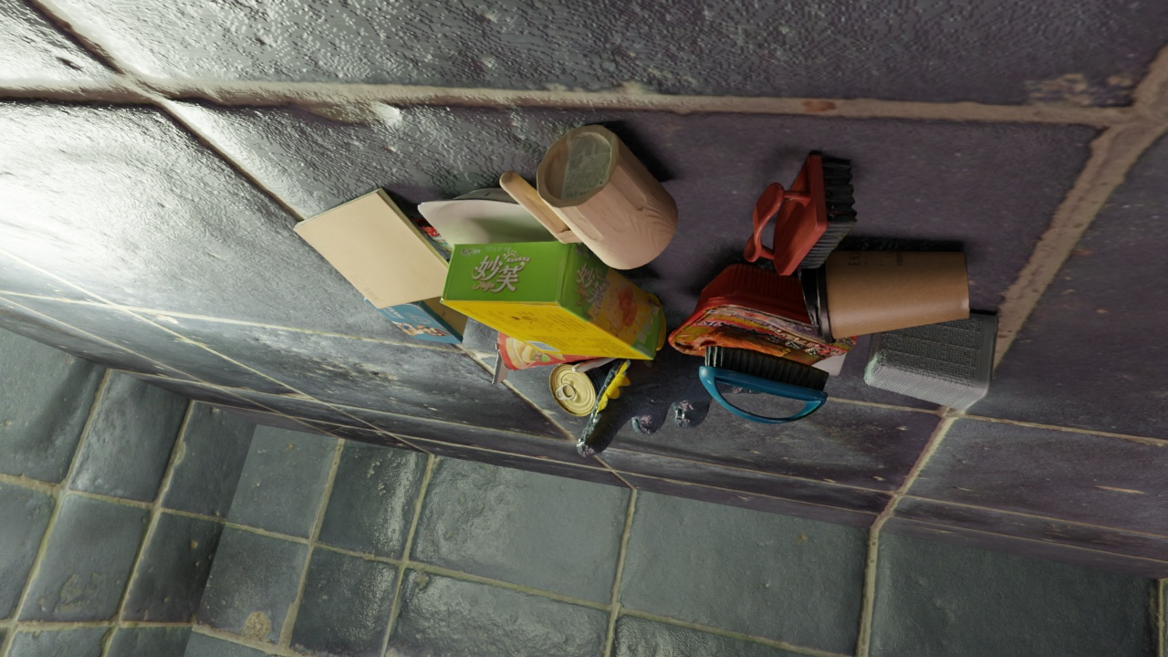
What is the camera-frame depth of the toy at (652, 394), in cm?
109.6
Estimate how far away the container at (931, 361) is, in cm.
90.4
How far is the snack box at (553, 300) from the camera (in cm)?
91.2
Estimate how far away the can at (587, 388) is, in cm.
113.3
